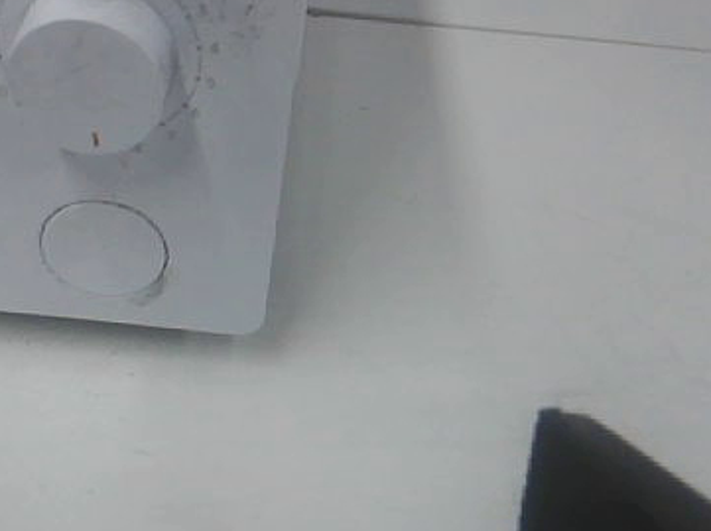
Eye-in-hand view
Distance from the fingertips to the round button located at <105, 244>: 157 millimeters.
